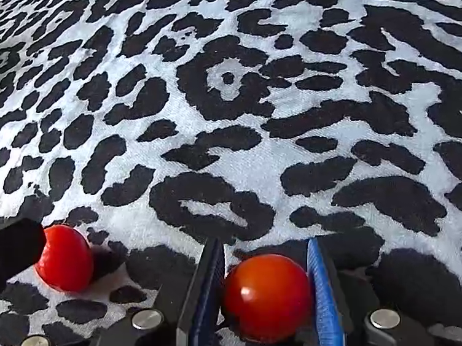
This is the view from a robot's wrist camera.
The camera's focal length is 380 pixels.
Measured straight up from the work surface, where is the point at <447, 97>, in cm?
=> 0.0 centimeters
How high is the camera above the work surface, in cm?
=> 13.0 centimeters
